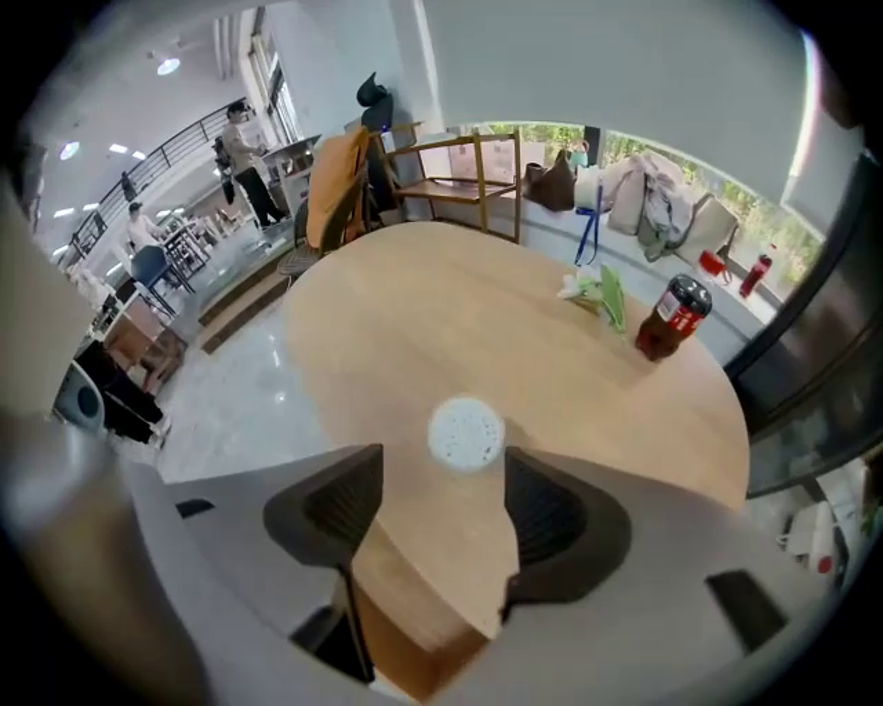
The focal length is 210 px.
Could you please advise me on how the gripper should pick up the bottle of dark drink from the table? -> Please grip it gently but firmly around its sides and keep it upright, so that it is not squashed or tipped over.
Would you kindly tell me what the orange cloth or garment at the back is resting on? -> It is draped over a chair beside the table.
To grasp the object near <467, 430>, what opening width is needed? (Unit: inches) -> 2.4
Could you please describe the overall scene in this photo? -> The view shows a bright indoor space with a rounded wooden table in front of a gripper with two dark fingers. Bags and clothing sit along a window ledge beneath a large pale blind, with greenery visible outside. On the left, people, chairs and desks can be seen in a larger room with ceiling lights and a railing.
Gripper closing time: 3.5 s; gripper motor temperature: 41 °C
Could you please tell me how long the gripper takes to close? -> The gripper takes 3.5 seconds to close.
